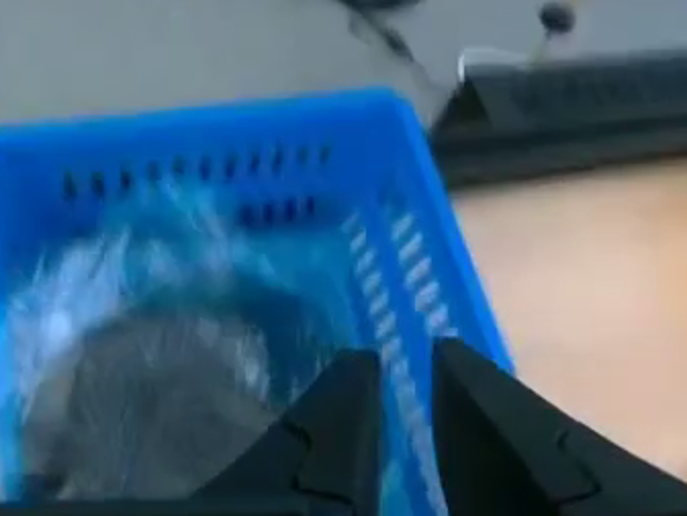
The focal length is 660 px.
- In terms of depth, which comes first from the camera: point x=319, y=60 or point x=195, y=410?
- point x=195, y=410
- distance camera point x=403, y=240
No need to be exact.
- approx. 0.19 m
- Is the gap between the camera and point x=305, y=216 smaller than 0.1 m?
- no
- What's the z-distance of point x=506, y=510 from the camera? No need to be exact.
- approx. 0.07 m
